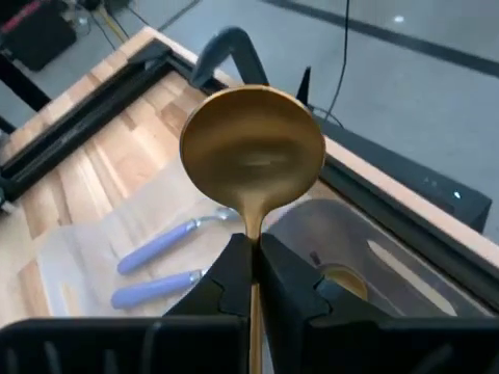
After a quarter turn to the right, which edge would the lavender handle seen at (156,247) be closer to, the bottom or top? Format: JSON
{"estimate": "top"}
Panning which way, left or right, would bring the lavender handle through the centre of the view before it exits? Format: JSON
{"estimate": "left"}
